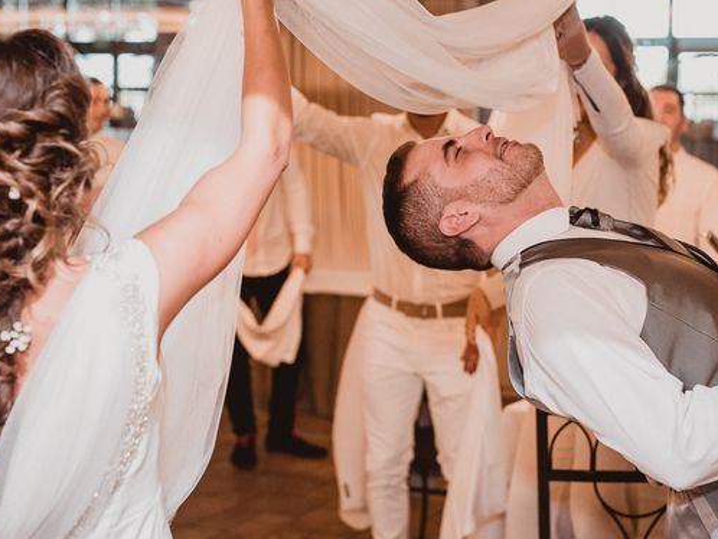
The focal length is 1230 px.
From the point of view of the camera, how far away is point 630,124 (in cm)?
327

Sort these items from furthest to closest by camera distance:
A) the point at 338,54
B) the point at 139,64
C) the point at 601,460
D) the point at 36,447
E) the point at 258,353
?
1. the point at 139,64
2. the point at 258,353
3. the point at 601,460
4. the point at 338,54
5. the point at 36,447

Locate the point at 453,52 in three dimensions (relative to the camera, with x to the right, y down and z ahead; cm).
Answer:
(20, -47, 263)

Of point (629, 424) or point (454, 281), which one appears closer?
point (629, 424)

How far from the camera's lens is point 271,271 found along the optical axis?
608 centimetres

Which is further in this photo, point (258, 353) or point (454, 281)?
point (258, 353)

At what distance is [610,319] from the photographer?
6.54 feet

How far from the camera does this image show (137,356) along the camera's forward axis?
1.68m

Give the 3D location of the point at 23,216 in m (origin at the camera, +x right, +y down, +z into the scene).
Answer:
(-0.44, -0.07, 1.62)

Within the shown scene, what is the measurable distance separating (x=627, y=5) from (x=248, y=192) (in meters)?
5.36

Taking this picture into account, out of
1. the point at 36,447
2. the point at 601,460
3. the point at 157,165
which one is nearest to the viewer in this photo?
the point at 36,447

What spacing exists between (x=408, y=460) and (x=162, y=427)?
229 cm

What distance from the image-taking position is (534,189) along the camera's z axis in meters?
2.39

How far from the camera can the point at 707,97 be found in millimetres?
6726

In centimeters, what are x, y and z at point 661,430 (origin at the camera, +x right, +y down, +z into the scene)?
(46, 25, 187)

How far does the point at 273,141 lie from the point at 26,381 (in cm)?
48

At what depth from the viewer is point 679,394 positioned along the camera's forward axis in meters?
1.89

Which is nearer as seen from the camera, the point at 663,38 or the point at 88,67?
the point at 663,38

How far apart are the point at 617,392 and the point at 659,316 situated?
0.74ft

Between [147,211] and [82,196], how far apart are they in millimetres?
354

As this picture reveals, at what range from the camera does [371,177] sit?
4.36 metres

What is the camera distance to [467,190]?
2.42 metres

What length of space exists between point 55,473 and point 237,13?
869mm
